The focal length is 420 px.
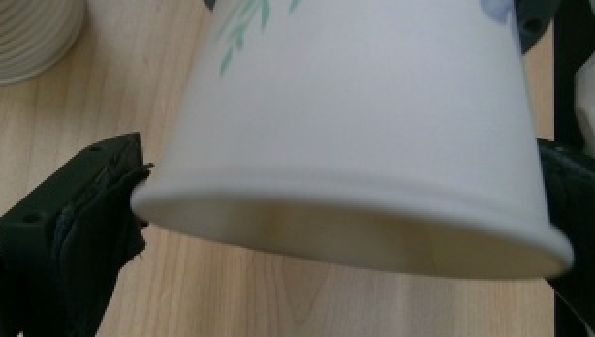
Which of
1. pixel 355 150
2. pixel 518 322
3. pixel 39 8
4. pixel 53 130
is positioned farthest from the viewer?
pixel 518 322

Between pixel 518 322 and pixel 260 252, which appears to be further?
pixel 518 322

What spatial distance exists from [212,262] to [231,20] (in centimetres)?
13.1

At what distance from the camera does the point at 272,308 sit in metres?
0.180

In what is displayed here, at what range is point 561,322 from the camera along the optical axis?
23.8 cm

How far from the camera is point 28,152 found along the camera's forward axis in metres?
0.165

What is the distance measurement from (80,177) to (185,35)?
0.131 m

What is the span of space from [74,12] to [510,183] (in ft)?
0.568

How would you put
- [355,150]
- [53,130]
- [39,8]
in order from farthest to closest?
[53,130] > [39,8] > [355,150]

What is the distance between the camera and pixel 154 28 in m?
0.183

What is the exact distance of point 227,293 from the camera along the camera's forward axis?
177 mm

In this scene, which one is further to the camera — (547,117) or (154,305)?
(547,117)

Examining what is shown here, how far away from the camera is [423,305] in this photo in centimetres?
19.7

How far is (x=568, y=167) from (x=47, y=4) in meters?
0.163

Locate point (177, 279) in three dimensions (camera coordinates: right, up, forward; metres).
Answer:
(-0.049, -0.046, 0.173)

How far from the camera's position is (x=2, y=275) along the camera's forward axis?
2.24 inches

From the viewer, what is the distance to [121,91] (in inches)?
6.95

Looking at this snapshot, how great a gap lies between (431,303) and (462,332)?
20 millimetres

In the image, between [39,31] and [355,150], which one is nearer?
[355,150]

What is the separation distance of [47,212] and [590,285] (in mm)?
82

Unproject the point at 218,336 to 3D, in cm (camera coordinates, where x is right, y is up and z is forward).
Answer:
(-3.3, -6.8, 17.4)

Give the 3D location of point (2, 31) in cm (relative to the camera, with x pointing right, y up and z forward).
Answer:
(-9.9, 4.6, 13.5)

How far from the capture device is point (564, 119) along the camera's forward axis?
0.768 feet
